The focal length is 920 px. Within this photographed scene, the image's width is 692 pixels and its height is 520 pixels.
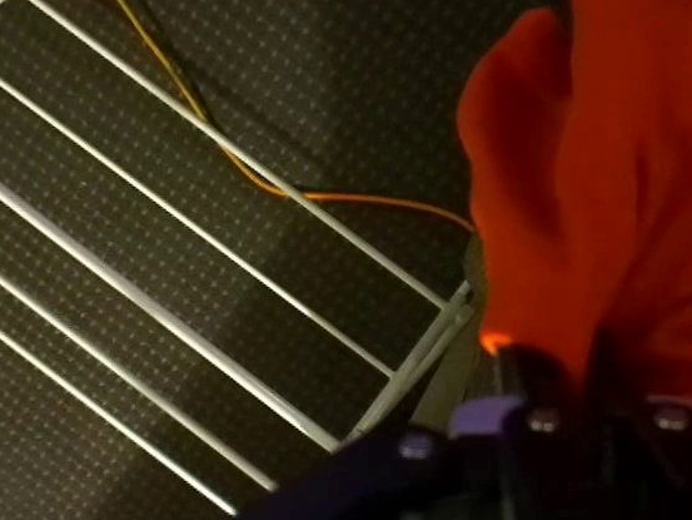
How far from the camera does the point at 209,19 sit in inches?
49.08

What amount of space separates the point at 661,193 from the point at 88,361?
1346 millimetres

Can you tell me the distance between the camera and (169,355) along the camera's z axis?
1.38 metres

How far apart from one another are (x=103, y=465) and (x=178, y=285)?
1.095 feet

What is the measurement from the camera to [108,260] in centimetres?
137.6

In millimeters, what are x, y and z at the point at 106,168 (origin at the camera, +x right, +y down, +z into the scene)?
(-341, -130, 1341)

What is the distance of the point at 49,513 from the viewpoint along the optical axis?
4.925 feet

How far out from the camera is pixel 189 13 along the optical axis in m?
1.25

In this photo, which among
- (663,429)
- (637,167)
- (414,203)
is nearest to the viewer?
(663,429)

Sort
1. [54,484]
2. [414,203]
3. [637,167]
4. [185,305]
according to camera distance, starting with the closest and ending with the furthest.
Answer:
[637,167] → [414,203] → [185,305] → [54,484]

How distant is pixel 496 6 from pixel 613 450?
3.510ft

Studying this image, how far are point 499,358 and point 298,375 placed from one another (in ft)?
3.90

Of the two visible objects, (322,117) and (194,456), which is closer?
(322,117)

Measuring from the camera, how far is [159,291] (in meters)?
1.36

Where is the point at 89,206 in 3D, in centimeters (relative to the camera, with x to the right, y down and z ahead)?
(-37.3, -7.8, 136.5)

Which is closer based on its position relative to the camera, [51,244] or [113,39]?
[113,39]

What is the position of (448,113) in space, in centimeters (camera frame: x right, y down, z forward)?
(13.3, -18.8, 118.4)

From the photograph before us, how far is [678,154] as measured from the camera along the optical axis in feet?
0.53

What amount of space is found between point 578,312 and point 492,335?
0.051ft

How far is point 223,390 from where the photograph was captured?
1365mm

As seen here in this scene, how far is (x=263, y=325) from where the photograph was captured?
132.5 centimetres

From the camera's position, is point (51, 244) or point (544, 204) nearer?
point (544, 204)

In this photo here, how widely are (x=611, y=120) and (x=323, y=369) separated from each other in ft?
3.84
